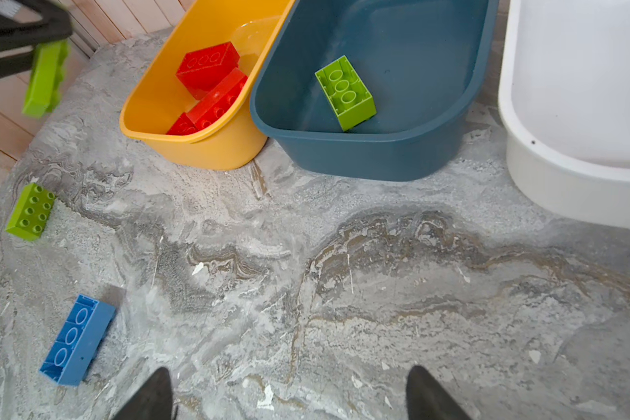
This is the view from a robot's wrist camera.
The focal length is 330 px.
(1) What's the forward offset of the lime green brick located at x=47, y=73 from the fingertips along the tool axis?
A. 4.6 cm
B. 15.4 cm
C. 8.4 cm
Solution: B
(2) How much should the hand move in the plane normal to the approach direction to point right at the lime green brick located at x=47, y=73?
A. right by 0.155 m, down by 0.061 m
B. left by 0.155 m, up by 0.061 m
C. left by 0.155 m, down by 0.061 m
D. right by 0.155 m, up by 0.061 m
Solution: B
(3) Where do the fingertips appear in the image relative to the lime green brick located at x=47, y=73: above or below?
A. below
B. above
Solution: A
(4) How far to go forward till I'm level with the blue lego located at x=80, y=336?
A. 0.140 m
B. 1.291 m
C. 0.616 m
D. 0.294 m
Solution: A
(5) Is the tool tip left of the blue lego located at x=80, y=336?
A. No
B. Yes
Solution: A
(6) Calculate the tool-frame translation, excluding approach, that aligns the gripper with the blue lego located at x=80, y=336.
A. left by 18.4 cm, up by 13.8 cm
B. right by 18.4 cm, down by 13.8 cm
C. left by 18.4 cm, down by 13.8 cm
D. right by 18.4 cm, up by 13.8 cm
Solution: C
